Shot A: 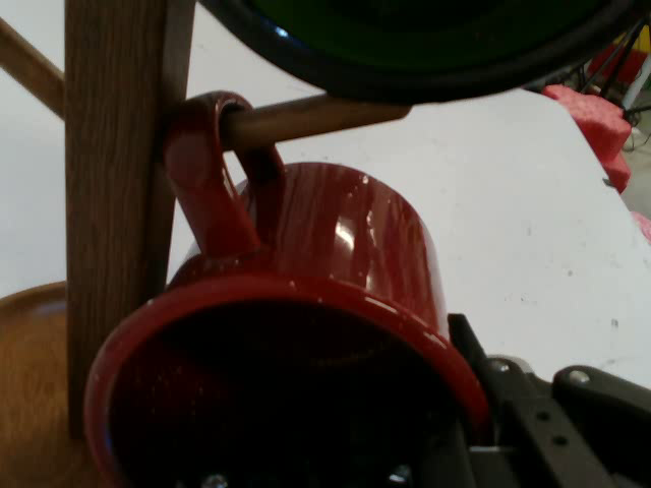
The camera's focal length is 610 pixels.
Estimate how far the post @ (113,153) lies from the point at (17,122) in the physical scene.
About 29.4 cm.
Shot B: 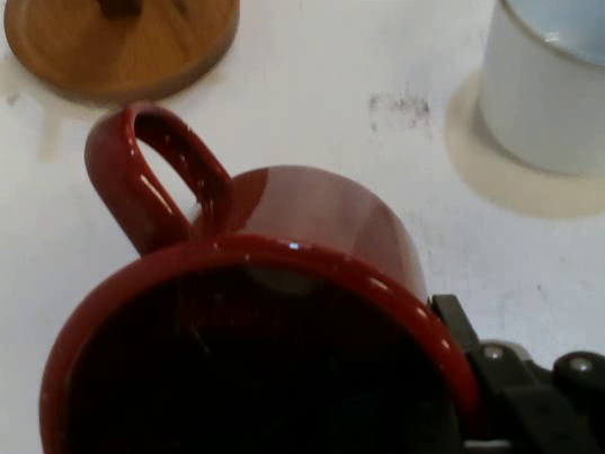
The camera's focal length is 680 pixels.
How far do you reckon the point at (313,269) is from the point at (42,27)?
About 37.0 cm.
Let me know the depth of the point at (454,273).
About 33.7 cm.
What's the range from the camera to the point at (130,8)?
About 42.0 cm.
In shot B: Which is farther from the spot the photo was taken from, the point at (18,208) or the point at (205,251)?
The point at (18,208).
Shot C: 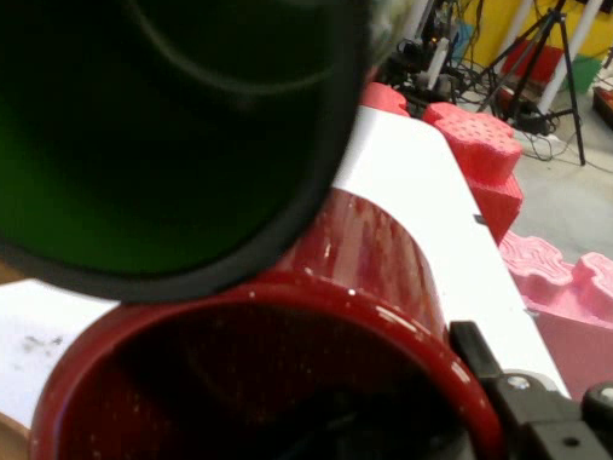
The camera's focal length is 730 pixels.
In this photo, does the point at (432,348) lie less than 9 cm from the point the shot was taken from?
Nope.
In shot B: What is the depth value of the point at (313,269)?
About 12.2 cm.
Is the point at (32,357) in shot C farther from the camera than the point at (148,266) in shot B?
Yep.
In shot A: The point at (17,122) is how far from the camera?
About 39.6 cm.
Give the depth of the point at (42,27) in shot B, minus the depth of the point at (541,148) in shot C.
-211.5 cm.
